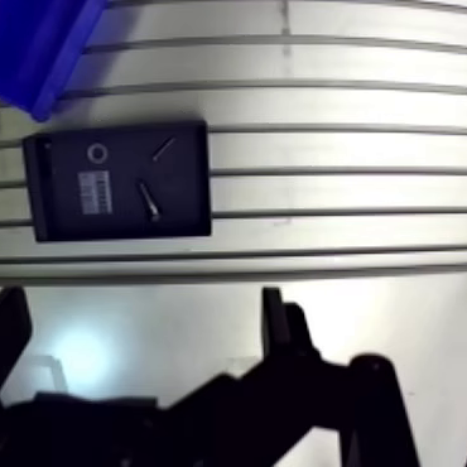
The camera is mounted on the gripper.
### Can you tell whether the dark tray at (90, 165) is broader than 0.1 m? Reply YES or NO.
YES.

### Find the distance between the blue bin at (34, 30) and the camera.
48.3 cm.

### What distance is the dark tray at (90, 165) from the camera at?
53.5 cm.

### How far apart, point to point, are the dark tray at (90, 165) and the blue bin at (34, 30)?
17.4 cm.

